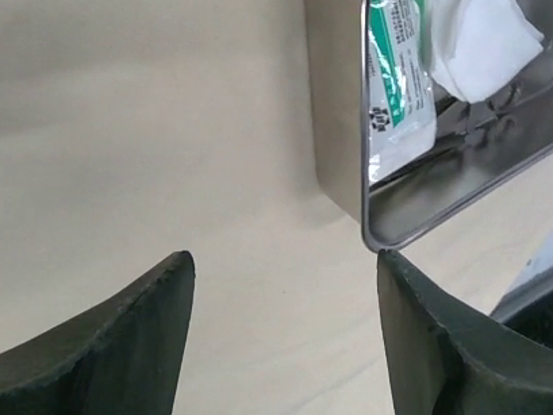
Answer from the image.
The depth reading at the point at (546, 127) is 32.6 centimeters.
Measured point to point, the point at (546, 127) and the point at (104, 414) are 32.5 centimeters apart.
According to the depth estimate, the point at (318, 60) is 22.2 centimeters from the camera.
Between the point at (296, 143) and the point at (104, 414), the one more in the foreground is the point at (104, 414).
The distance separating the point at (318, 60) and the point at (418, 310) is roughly 14.9 centimeters.
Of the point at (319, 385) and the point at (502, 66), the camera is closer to the point at (502, 66).
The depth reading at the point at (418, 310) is 9.8 centimeters.
